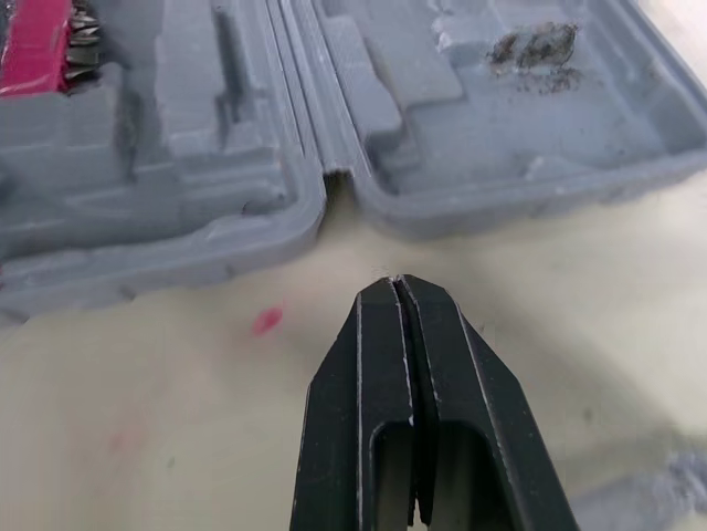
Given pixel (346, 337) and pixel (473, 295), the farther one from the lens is pixel (473, 295).
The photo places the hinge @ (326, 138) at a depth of 13.2 cm.
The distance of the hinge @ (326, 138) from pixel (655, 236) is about 11.6 cm.
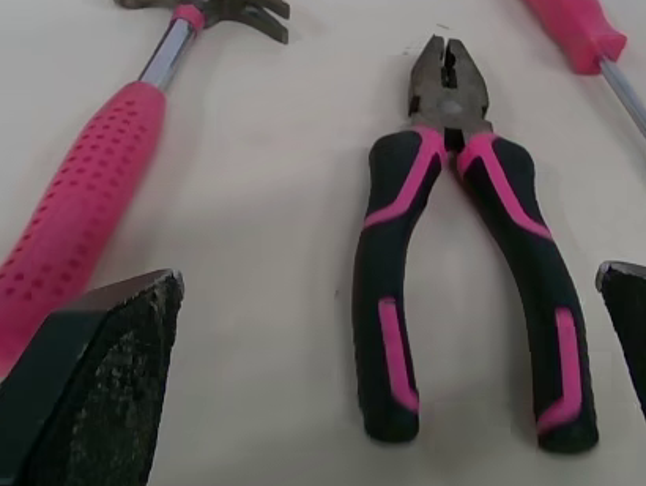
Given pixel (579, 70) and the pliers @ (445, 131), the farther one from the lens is pixel (579, 70).
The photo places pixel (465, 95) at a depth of 20.7 cm.
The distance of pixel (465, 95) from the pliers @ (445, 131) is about 2.0 cm.
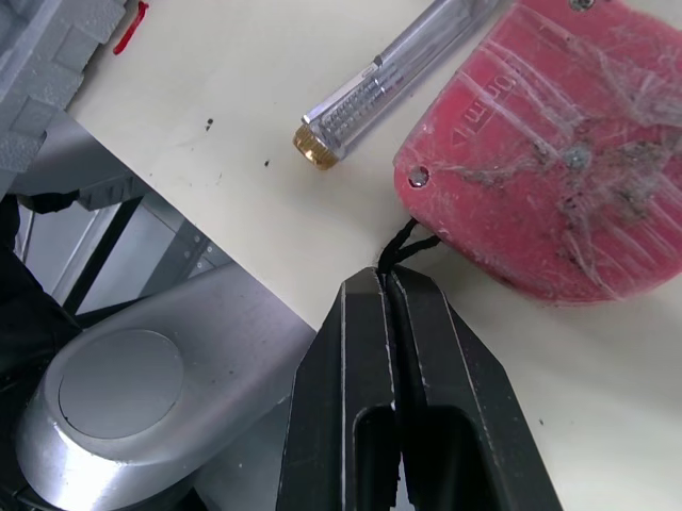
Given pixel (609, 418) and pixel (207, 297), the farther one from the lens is pixel (207, 297).
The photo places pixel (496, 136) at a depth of 7.9 cm.
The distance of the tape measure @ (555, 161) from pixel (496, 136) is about 1.2 cm.
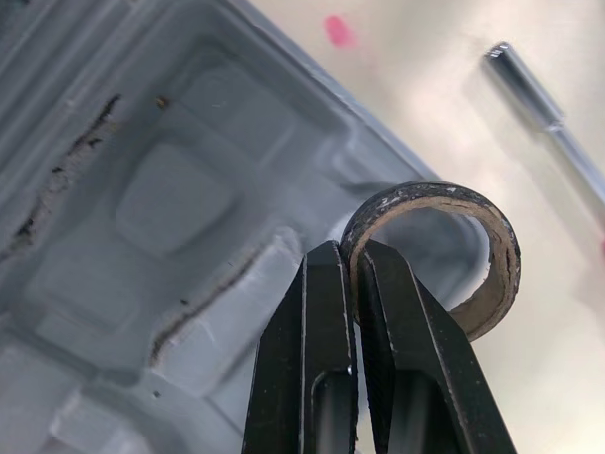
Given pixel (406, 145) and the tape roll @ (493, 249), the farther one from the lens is pixel (406, 145).
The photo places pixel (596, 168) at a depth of 14.2 cm.
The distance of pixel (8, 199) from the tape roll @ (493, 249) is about 11.9 cm.
